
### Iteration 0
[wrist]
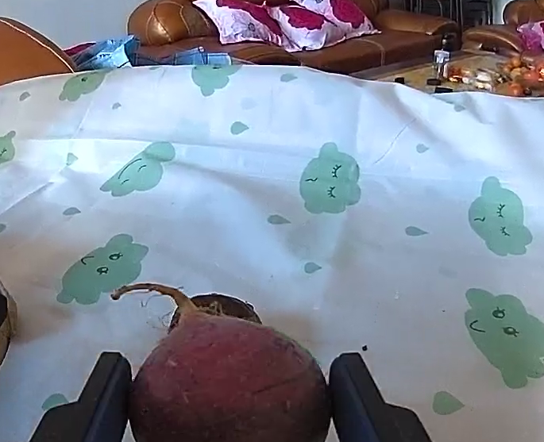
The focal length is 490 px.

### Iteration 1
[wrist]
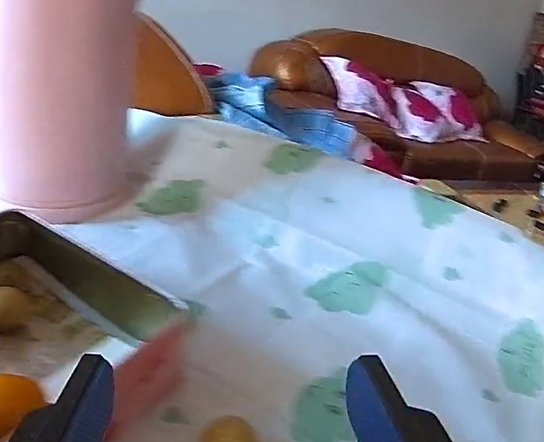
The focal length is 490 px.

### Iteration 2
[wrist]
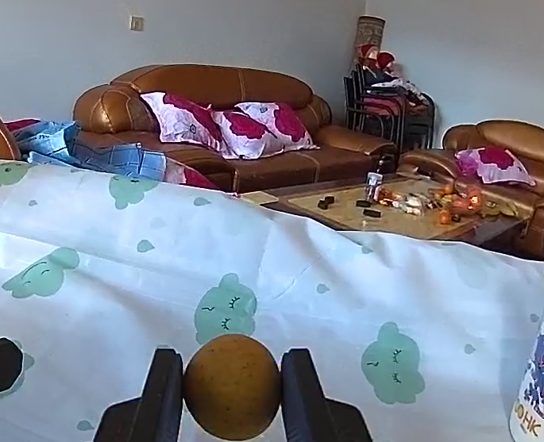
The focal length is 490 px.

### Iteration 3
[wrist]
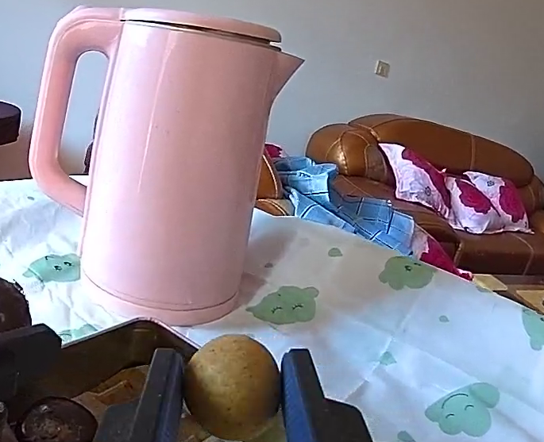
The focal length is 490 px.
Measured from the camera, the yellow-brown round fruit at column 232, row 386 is four inches away.
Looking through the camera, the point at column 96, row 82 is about eighty-nine inches away.
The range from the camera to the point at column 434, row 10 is one hundred fourteen inches.
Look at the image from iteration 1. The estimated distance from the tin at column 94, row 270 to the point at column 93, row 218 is five inches.
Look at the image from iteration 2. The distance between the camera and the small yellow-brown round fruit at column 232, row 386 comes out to four inches.
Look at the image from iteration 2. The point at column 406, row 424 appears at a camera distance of ten inches.
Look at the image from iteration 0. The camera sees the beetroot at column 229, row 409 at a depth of four inches.
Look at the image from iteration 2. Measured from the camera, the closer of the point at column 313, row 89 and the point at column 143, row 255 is the point at column 143, row 255.
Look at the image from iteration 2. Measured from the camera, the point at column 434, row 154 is one hundred thirty-five inches away.
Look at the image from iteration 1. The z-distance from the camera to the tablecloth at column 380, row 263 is fifteen inches.
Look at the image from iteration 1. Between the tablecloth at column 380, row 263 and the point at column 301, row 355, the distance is five inches.
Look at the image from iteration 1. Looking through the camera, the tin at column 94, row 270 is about ten inches away.
